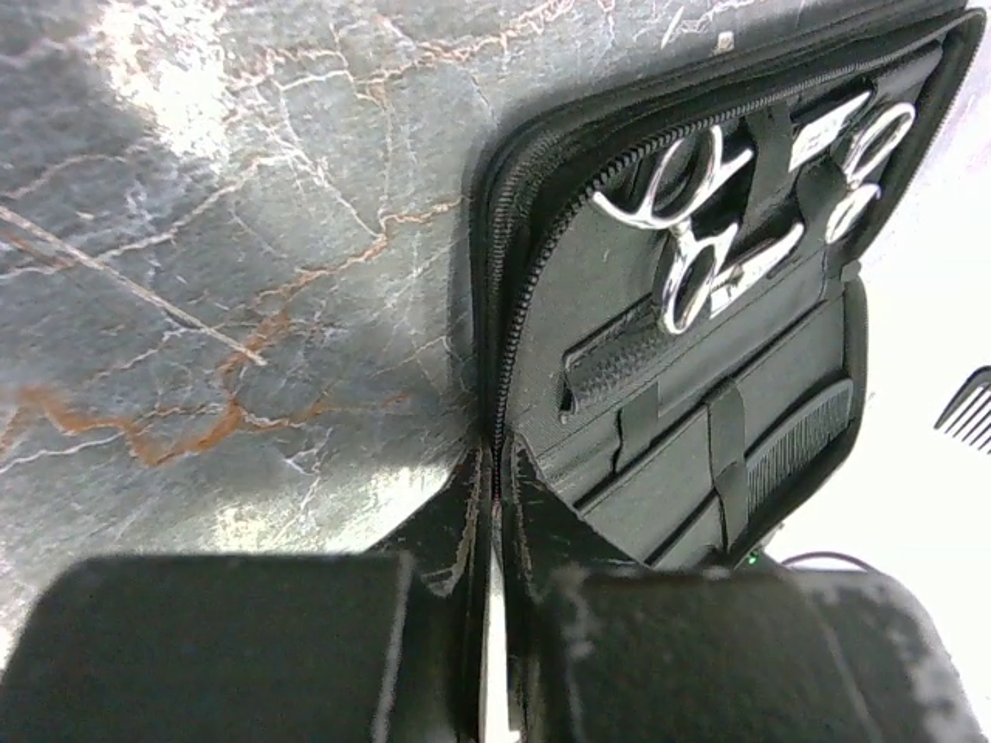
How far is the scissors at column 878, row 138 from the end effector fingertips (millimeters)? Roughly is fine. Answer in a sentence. The gap between the jaw tips and the scissors at column 878, row 138 is about 168 mm.
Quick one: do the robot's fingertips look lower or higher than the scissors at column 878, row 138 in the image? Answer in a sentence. In the image, the robot's fingertips appear lower than the scissors at column 878, row 138.
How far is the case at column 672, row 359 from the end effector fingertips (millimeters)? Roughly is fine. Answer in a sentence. The gap between the jaw tips and the case is about 71 mm.
